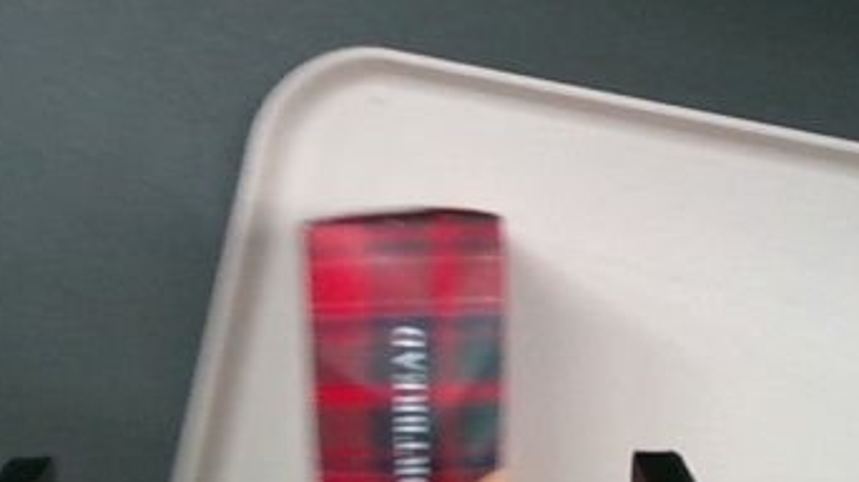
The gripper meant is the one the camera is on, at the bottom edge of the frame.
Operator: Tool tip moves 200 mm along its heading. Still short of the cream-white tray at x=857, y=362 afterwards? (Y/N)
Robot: N
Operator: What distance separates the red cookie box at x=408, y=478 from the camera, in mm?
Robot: It's about 192 mm away.
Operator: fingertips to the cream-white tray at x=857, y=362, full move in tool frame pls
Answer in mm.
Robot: The gripper should go 145 mm right, 31 mm down and 119 mm forward.
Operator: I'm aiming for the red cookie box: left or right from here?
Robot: Easy: right.
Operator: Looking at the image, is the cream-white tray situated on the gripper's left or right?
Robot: Going by the photo, right.
